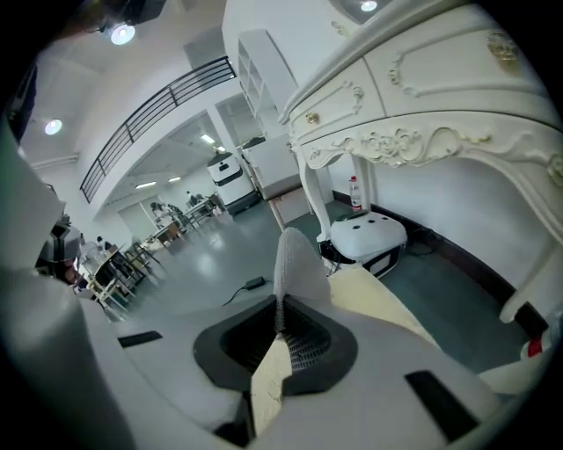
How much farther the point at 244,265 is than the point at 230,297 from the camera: 274 millimetres.
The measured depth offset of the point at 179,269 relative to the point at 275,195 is 745 millimetres.
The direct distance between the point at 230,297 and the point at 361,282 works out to 929 millimetres.
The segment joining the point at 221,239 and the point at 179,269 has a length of 736 millimetres.
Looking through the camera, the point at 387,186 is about 668 millimetres away.
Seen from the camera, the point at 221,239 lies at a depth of 1860 millimetres.
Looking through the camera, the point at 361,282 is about 160 millimetres away.
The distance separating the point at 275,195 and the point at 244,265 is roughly 689 millimetres.
